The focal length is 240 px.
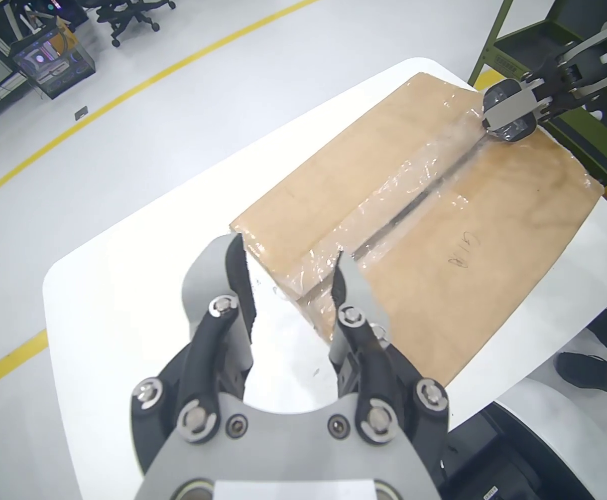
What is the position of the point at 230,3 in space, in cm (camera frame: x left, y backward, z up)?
(62.8, -196.8, 215.2)

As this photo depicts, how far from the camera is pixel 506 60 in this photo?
74.5 centimetres

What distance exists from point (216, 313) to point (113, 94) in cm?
244.4

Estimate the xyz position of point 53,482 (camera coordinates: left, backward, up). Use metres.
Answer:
(1.047, -0.778, -0.979)

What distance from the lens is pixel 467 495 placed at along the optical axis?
0.52m

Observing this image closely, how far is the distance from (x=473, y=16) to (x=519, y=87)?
2248 mm

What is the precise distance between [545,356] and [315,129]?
53.4cm

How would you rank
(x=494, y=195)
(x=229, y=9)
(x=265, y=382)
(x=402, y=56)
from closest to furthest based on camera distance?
(x=494, y=195) → (x=265, y=382) → (x=402, y=56) → (x=229, y=9)

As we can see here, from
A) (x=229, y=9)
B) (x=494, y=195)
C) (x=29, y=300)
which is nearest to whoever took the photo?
(x=494, y=195)

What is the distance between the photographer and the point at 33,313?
42.59 inches

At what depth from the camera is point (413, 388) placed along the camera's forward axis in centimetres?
7.5

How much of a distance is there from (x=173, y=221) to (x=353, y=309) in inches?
18.53

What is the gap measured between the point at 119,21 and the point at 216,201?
2.79 m

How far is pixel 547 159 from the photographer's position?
0.24m

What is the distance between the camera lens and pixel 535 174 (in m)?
0.23

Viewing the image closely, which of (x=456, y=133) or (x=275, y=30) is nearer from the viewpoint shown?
(x=456, y=133)

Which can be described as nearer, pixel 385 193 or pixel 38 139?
pixel 385 193

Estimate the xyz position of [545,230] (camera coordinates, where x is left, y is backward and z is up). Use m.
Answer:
(-0.221, -0.215, 0.018)

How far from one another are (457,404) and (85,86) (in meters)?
2.94

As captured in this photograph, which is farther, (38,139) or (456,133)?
(38,139)

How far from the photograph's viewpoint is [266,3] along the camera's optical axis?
1.90 m

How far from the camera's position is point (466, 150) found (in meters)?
0.25

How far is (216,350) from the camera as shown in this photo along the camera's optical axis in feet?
0.24
